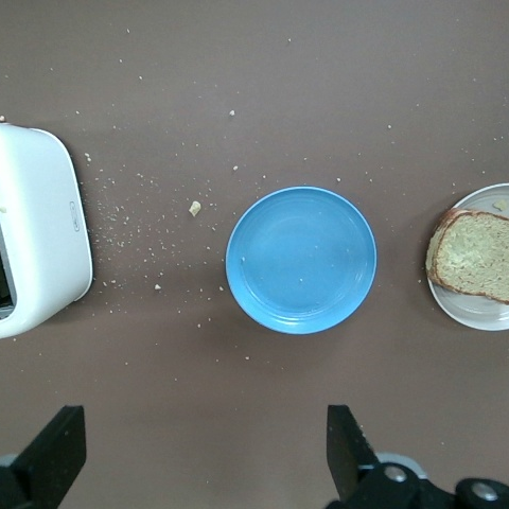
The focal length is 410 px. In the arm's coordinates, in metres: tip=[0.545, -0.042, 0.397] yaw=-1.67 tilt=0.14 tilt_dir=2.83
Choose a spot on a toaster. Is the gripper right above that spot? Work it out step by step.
Toaster: pixel (2, 179)
Where the gripper would land: (234, 242)
Offset right in the picture ≈ -0.215 m
Offset up in the picture ≈ 0.089 m
Picture right, in the arm's axes = (cos(yaw), sin(yaw)) = (cos(-1.67), sin(-1.67)) = (-0.099, -0.995)
Picture up, in the arm's axes = (-sin(yaw), cos(yaw)) = (0.995, -0.099)
Move = offset right * picture right + offset up * picture up = -0.215 * (-0.099, -0.995) + 0.089 * (0.995, -0.099) = (0.110, 0.205) m
New position = tip + move = (0.545, -0.042) + (0.110, 0.205) = (0.655, 0.163) m
Length of the move = sqrt(0.110^2 + 0.205^2) = 0.233 m
Lined up (within 0.02 m)? 0.233 >= 0.02, so no
